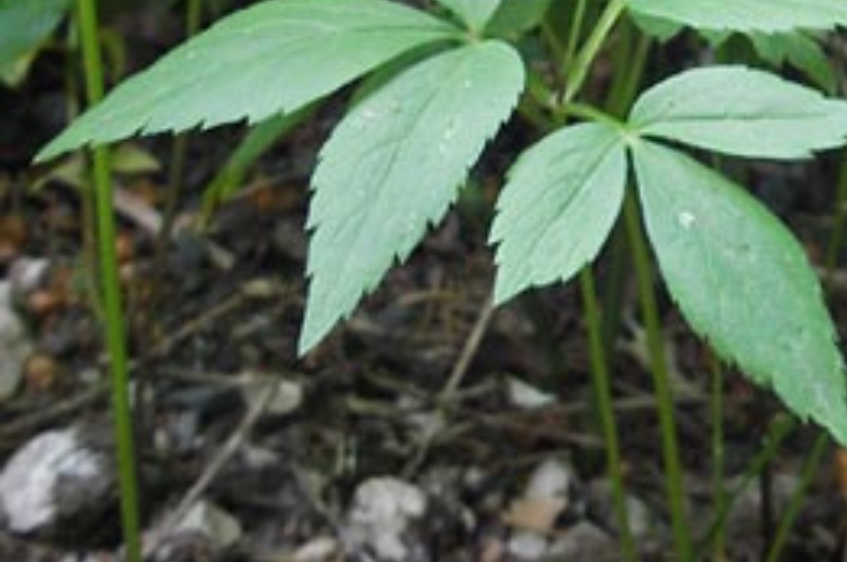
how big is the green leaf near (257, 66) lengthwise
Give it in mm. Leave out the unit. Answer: 44
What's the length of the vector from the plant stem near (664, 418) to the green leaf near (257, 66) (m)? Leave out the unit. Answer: 0.077
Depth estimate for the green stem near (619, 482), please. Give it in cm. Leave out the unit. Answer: 31.1
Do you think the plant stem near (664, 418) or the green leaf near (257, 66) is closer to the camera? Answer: green leaf
